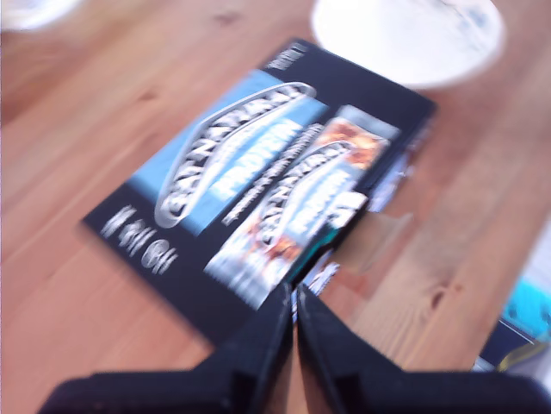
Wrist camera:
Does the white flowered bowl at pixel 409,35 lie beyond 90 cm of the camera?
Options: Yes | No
No
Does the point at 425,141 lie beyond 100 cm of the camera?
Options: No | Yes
No
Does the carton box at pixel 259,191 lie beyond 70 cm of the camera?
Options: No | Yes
No
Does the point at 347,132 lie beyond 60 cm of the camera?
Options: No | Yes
No
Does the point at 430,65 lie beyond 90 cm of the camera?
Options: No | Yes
No
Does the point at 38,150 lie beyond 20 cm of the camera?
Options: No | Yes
Yes
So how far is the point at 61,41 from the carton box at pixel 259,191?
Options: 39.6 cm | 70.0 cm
39.6 cm
